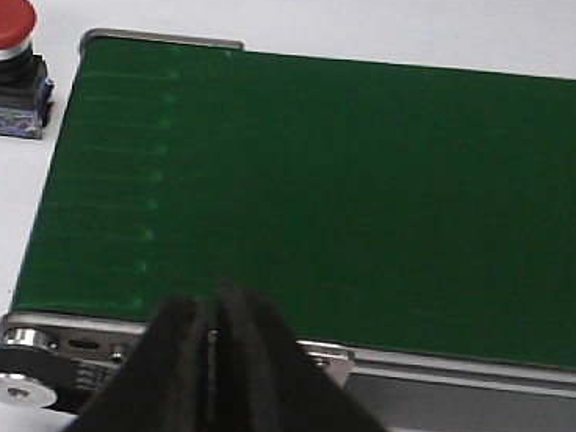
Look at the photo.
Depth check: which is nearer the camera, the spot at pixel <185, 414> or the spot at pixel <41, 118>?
spot at pixel <185, 414>

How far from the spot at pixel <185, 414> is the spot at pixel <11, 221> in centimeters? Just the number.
32.6

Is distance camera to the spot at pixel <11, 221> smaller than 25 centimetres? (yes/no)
No.

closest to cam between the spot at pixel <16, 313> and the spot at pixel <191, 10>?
spot at pixel <16, 313>

